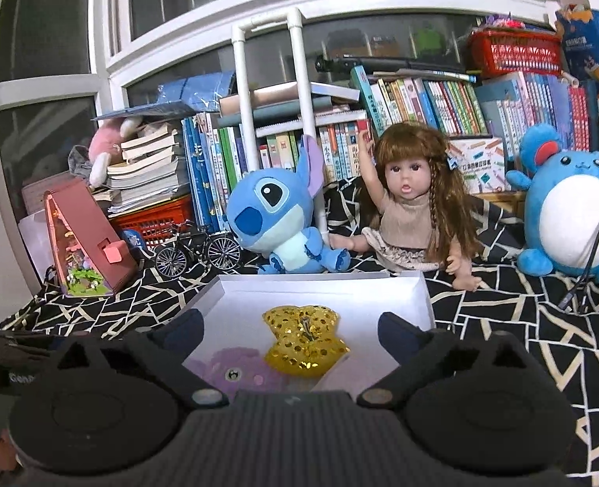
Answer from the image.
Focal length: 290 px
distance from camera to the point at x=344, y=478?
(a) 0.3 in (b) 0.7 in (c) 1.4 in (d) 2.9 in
(c) 1.4 in
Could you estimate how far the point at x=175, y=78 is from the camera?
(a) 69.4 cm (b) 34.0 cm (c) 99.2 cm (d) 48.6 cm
(a) 69.4 cm
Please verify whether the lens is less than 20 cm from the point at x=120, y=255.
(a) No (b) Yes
(a) No
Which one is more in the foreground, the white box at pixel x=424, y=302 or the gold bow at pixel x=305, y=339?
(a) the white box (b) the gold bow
(b) the gold bow
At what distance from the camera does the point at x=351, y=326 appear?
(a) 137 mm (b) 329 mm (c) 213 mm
(b) 329 mm
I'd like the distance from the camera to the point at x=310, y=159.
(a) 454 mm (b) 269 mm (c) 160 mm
(a) 454 mm
